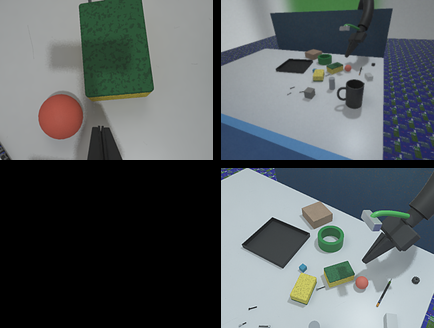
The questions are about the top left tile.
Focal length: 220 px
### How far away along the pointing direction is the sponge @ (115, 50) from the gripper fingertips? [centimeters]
Looks like 7.5 centimeters.

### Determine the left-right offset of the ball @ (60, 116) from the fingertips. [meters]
Estimate: 0.030 meters to the left.

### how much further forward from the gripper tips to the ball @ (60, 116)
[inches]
It's 1.5 inches.

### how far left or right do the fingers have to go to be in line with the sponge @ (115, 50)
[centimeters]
Maybe 1.7 centimeters to the right.

